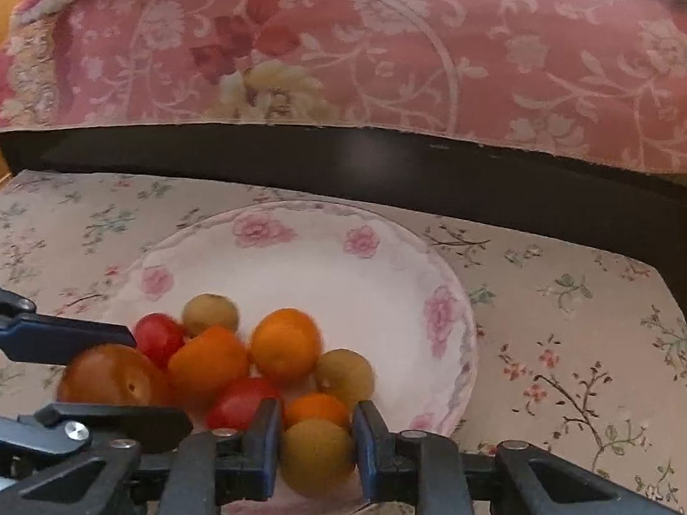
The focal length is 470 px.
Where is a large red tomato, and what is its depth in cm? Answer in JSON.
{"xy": [236, 406], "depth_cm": 17.8}
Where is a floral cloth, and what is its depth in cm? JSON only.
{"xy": [585, 355], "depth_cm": 20.3}
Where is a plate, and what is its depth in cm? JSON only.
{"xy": [383, 295], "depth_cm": 23.4}
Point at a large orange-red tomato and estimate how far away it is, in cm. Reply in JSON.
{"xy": [104, 375], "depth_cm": 14.9}
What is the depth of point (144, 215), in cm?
33.3
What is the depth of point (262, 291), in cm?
25.1
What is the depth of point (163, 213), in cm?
33.2
